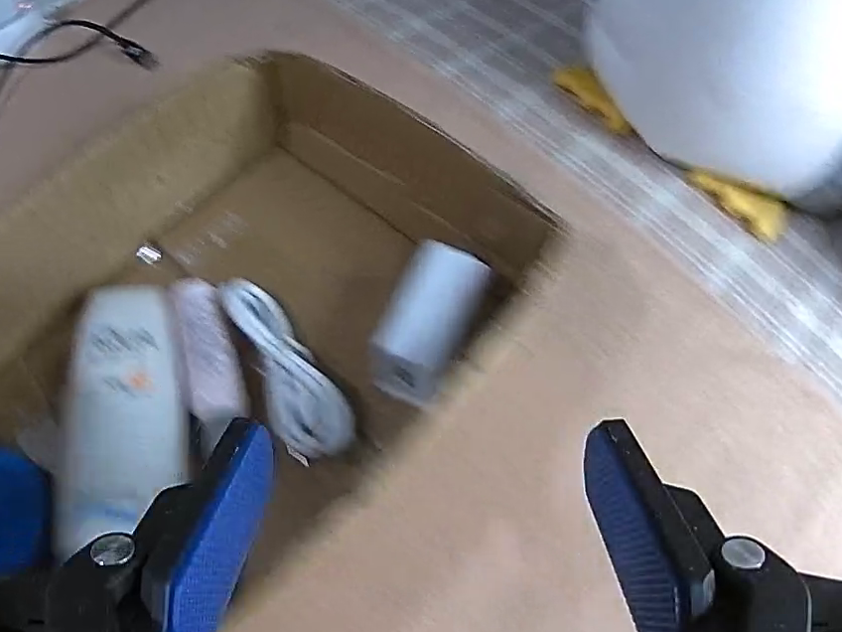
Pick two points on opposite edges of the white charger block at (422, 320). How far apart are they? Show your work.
Physical size ≈ 2.7 cm
Endpoints: (390, 305), (461, 340)
Apparent size = √((461 − 390)² + (340 − 305)²) = 79 px
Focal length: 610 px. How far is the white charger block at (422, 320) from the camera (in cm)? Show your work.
Distance from the camera = focal length × physical size ÷ apparent size = 610 × 2.7 ÷ 79 = 20.8 cm
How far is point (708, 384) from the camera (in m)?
0.236
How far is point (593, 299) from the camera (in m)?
0.258
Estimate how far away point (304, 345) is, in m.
0.235
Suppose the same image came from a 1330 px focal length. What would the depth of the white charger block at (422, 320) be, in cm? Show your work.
Distance from the camera = focal length × physical size ÷ apparent size = 1330 × 2.7 ÷ 79 = 45.5 cm
